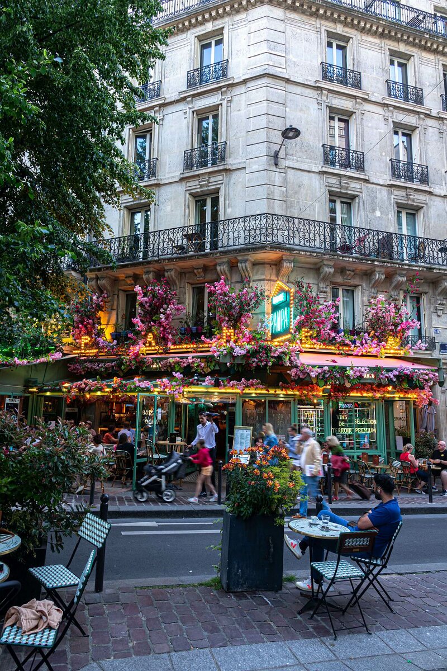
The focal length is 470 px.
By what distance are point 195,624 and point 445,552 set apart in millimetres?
5009

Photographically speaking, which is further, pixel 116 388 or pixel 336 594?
pixel 116 388

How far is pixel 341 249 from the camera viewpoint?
16.5 m

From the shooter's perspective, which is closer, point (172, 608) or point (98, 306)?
point (172, 608)

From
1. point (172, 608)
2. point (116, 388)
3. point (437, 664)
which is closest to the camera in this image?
point (437, 664)

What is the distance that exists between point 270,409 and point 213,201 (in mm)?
8210

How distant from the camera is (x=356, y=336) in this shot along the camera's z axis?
1655cm

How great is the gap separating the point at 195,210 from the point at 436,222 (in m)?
9.69

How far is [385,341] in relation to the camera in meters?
16.5

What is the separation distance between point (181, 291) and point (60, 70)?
831 cm

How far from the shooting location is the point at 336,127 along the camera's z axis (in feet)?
60.3

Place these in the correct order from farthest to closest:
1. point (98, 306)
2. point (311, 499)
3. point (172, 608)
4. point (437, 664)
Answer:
point (98, 306)
point (311, 499)
point (172, 608)
point (437, 664)

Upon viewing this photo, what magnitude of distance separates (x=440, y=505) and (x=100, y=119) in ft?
40.7

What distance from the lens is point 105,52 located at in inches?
418

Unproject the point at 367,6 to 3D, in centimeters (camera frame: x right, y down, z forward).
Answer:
(597, -1356, 1922)

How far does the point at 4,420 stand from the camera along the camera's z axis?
5.06m

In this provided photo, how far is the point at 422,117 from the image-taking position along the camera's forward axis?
764 inches

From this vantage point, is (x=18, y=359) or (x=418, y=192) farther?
(x=418, y=192)

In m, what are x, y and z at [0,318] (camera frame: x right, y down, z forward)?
(-4.07, -0.31, 8.48)

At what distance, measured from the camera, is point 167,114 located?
62.7 ft

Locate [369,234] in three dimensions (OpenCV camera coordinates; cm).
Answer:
(546, -377, 1739)

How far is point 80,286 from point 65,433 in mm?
12834

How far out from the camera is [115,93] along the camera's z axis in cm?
1274
